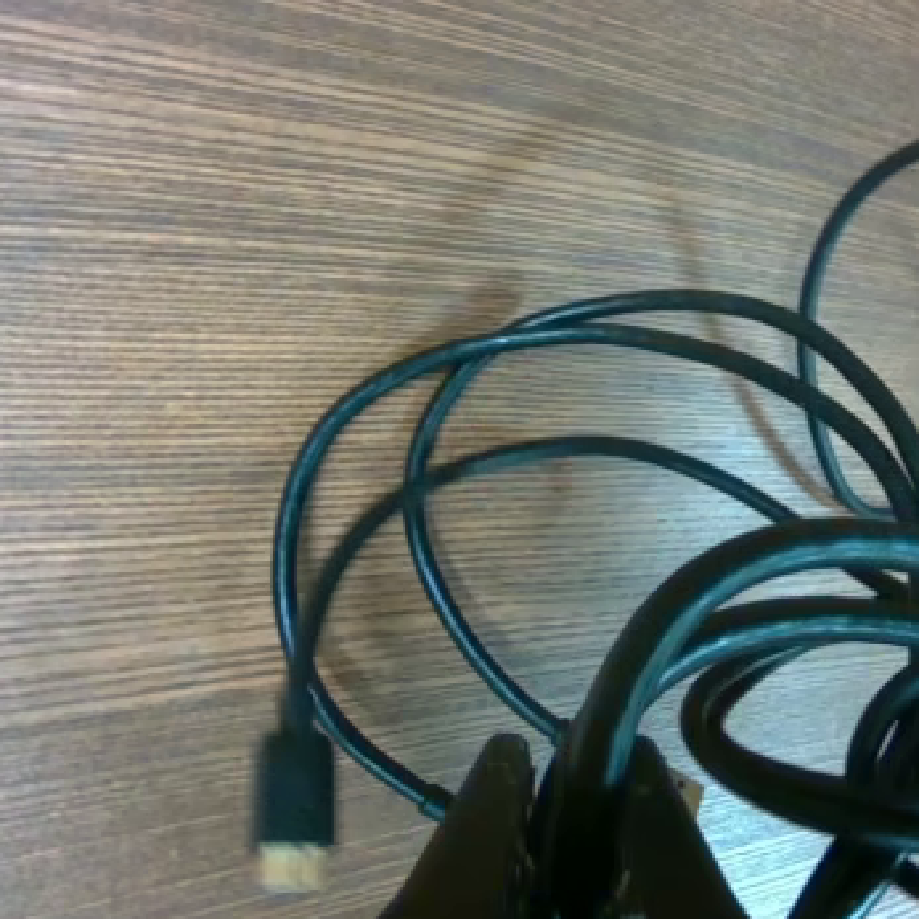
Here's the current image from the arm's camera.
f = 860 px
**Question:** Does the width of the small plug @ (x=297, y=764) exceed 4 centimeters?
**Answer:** nope

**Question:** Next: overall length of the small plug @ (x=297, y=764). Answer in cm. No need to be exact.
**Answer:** 4 centimeters

